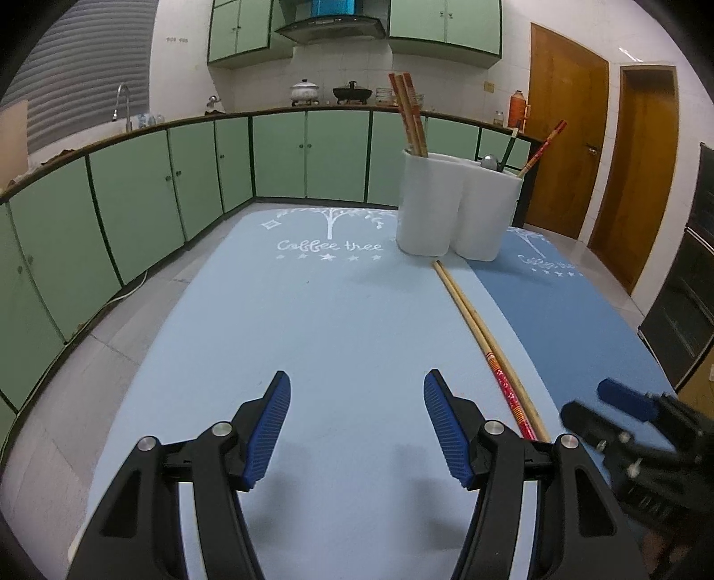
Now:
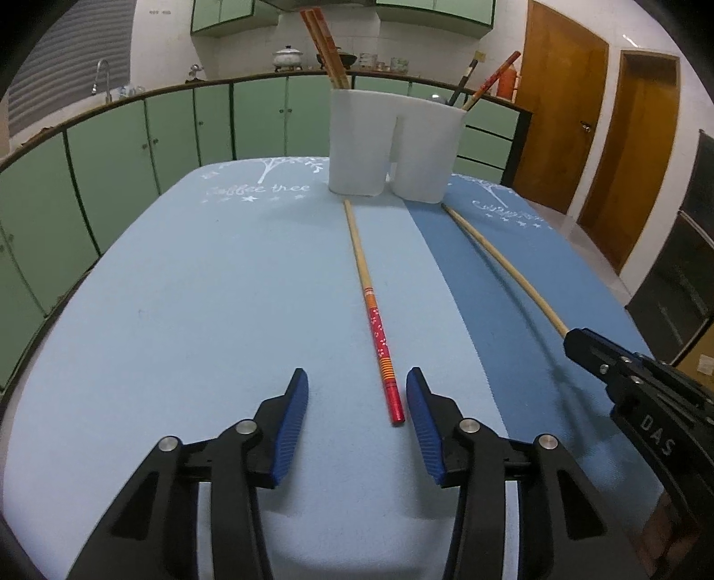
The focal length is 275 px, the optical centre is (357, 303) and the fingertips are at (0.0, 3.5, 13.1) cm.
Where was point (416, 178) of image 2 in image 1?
[477, 240]
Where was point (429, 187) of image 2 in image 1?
[488, 248]
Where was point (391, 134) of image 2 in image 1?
[459, 200]
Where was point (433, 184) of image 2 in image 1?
[492, 245]
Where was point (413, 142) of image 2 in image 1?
[477, 207]
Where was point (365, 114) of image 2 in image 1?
[439, 183]
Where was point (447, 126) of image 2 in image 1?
[507, 193]
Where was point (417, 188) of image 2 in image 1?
[478, 249]
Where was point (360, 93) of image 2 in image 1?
[435, 161]
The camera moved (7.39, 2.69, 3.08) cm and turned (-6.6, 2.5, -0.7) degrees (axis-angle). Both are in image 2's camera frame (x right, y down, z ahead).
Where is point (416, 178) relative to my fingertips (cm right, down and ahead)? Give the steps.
In image 1: (477, 240)
Lens distortion: too large to triangulate
Depth by eye: about 28.5 cm
Right of the camera: about 6.7 cm
Down from the camera: about -14.2 cm
Offset = (right, down, depth) - fingertips = (6.7, -14.2, 28.5) - (0.0, 3.5, 13.1) = (6.7, -17.7, 15.4) cm
Between the fingers? no
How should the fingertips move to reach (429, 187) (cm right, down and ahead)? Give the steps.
In image 1: (488, 248)
Lens distortion: too large to triangulate
Depth by eye: about 29.3 cm
Right of the camera: about 8.5 cm
Down from the camera: about -13.6 cm
Offset = (right, down, depth) - fingertips = (8.5, -13.6, 29.3) - (0.0, 3.5, 13.1) = (8.5, -17.1, 16.2) cm
Between the fingers? no
